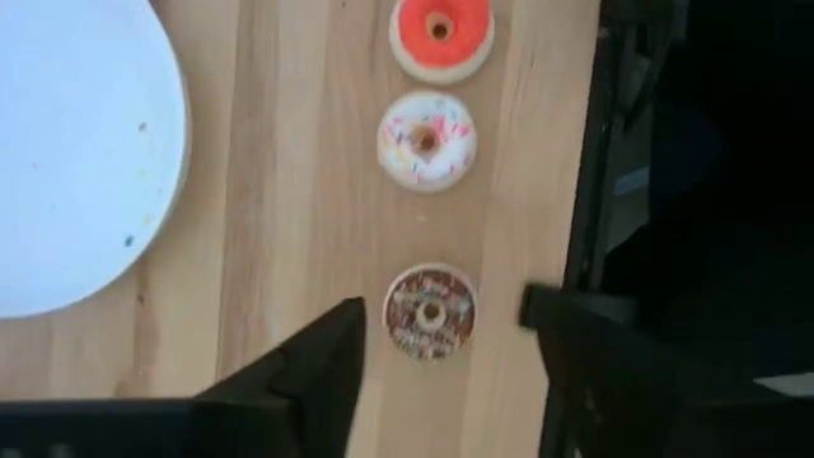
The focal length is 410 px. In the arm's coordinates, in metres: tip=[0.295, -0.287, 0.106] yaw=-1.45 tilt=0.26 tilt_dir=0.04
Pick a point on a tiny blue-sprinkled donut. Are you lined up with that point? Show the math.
Tiny blue-sprinkled donut: pixel (426, 140)
Spot straight below the gripper: (425, 249)
Error right in the picture ≈ 0.000 m
Error up in the picture ≈ 0.056 m
Picture right, in the arm's axes = (cos(yaw), sin(yaw)) = (cos(-1.45), sin(-1.45)) = (0.121, -0.993)
Picture up, in the arm's axes = (-sin(yaw), cos(yaw)) = (0.993, 0.121)
Move = error right · picture right + error up · picture up = 0.000 · (0.121, -0.993) + 0.056 · (0.993, 0.121) = (0.056, 0.007) m
New position = tip + move = (0.295, -0.287) + (0.056, 0.007) = (0.351, -0.280) m
Distance to move = √(0.056² + 0.007²) = 0.056 m
Lined up (within 0.02 m)? 0.056 ≥ 0.02, so no
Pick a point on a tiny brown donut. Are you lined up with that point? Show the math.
Tiny brown donut: pixel (430, 312)
Spot straight below the gripper: (425, 249)
Error right in the picture ≈ 0.003 m
Error up in the picture ≈ -0.034 m
Picture right, in the arm's axes = (cos(yaw), sin(yaw)) = (cos(-1.45), sin(-1.45)) = (0.121, -0.993)
Picture up, in the arm's axes = (-sin(yaw), cos(yaw)) = (0.993, 0.121)
Move = error right · picture right + error up · picture up = 0.003 · (0.121, -0.993) + (-0.034) · (0.993, 0.121) = (-0.033, -0.007) m
New position = tip + move = (0.295, -0.287) + (-0.033, -0.007) = (0.262, -0.294) m
Distance to move = √((-0.033)² + (-0.007)²) = 0.034 m
Lined up (within 0.02 m)? 0.034 ≥ 0.02, so no
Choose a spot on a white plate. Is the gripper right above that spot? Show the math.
White plate: pixel (76, 152)
Spot straight below the gripper: (425, 249)
Error right in the picture ≈ -0.182 m
Error up in the picture ≈ 0.051 m
Picture right, in the arm's axes = (cos(yaw), sin(yaw)) = (cos(-1.45), sin(-1.45)) = (0.121, -0.993)
Picture up, in the arm's axes = (-sin(yaw), cos(yaw)) = (0.993, 0.121)
Move = error right · picture right + error up · picture up = -0.182 · (0.121, -0.993) + 0.051 · (0.993, 0.121) = (0.029, 0.187) m
New position = tip + move = (0.295, -0.287) + (0.029, 0.187) = (0.324, -0.100) m
Distance to move = √(0.029² + 0.187²) = 0.189 m
Lined up (within 0.02 m)? 0.189 ≥ 0.02, so no
